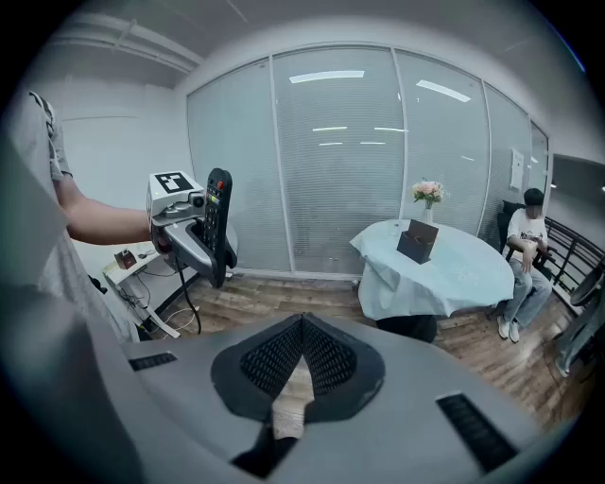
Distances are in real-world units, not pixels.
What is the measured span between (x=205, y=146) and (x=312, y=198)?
1333mm

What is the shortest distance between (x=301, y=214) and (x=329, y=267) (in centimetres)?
69.3

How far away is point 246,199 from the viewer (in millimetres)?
1416

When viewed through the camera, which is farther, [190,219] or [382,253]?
[382,253]

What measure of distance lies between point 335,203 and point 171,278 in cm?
208.9

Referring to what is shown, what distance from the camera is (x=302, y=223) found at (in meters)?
1.427

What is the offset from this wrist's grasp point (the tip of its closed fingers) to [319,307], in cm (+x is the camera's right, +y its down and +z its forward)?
(17.0, 55.9, 119.9)

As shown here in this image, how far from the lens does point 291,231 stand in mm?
1492

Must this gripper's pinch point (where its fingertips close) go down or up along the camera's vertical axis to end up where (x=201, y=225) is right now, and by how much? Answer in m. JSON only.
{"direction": "up", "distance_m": 0.083}

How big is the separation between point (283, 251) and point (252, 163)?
0.990 meters

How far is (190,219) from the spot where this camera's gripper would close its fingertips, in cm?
20.6

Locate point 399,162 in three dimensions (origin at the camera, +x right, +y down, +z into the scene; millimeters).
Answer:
(833, -711, 999)

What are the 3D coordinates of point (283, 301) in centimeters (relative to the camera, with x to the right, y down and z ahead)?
(-20.8, 59.2, 142.0)

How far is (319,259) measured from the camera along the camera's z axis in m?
1.587

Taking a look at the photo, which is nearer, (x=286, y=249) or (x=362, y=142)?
(x=362, y=142)

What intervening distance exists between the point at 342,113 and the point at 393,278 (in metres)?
1.291

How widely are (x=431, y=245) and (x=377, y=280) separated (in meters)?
0.303

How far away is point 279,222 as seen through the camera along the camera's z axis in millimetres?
1461

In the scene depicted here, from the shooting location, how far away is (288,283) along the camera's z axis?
167.0 cm

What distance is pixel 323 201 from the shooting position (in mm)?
1293

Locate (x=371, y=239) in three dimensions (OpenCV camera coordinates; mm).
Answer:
(421, -28, 824)

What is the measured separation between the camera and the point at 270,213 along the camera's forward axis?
4.701 feet

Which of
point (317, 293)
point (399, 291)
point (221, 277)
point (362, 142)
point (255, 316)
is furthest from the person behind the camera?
point (317, 293)

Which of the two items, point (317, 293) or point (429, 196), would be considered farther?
point (317, 293)

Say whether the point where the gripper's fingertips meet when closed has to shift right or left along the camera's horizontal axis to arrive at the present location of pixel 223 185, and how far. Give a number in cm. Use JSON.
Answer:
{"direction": "left", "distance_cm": 7.1}

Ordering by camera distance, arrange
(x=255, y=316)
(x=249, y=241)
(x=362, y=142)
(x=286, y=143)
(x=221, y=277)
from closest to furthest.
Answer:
(x=221, y=277) → (x=362, y=142) → (x=286, y=143) → (x=255, y=316) → (x=249, y=241)

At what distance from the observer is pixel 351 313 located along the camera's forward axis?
1.208 m
